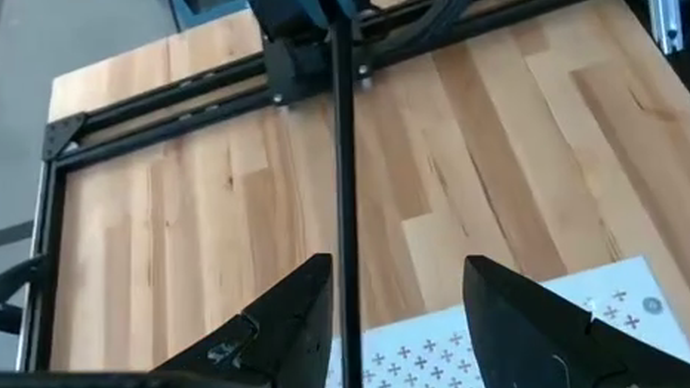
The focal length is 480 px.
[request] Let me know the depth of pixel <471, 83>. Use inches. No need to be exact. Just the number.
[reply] 21
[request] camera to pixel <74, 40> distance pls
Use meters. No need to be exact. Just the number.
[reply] 2.19
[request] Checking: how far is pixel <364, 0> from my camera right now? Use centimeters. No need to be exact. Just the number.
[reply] 14
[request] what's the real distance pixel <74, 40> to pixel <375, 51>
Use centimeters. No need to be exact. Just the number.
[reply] 211
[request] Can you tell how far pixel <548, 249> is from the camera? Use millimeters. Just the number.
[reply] 441
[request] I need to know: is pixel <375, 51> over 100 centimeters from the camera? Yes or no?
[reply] No
